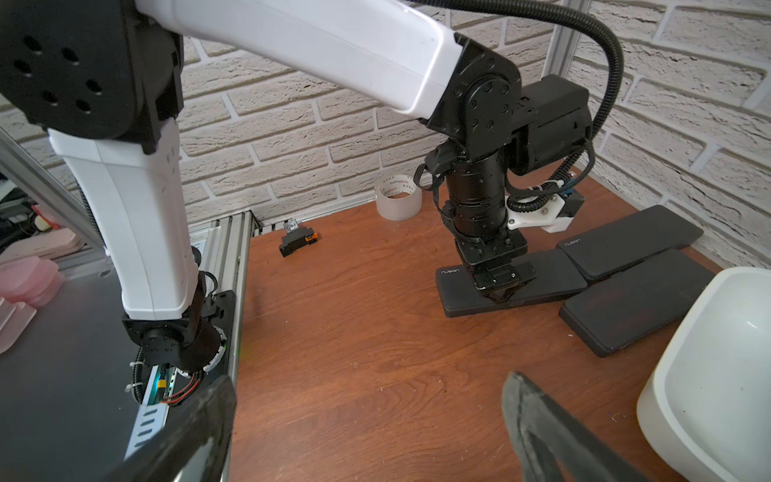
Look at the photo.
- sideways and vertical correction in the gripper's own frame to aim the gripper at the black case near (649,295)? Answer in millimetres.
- 360 millimeters to the right, 134 millimeters down.
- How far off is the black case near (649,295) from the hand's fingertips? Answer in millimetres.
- Approx. 445 millimeters.
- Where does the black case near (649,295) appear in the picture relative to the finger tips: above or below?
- Above.
